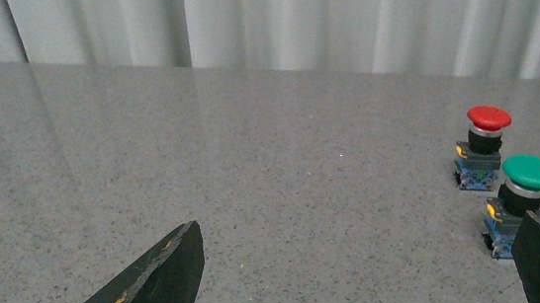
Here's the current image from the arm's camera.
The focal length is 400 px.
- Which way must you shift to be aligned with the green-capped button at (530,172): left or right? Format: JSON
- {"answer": "right"}
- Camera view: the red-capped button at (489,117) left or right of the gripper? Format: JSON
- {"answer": "right"}
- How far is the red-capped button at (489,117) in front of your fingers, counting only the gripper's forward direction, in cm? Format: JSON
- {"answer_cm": 23.6}
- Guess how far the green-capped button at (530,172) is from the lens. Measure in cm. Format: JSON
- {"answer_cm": 27.1}
